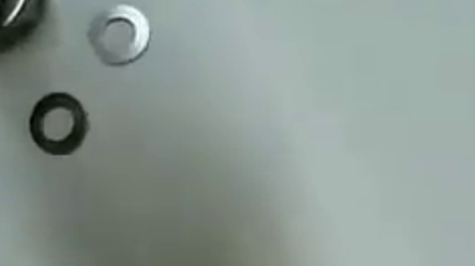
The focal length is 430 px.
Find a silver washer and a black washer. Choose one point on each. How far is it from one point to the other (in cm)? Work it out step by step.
Silver washer: pixel (123, 15), depth ≈ 12.8 cm
Black washer: pixel (57, 103), depth ≈ 12.8 cm
Gap in the image plane ≈ 3.5 cm
Depth gap = 12.8 − 12.8 = 0.0 cm
Straight-line distance = √(gap in the image plane² + depth gap²) = √(3.5² + 0.0²) = 3.5 cm
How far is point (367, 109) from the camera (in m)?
0.12
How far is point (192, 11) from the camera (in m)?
0.13
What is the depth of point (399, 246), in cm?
11.9
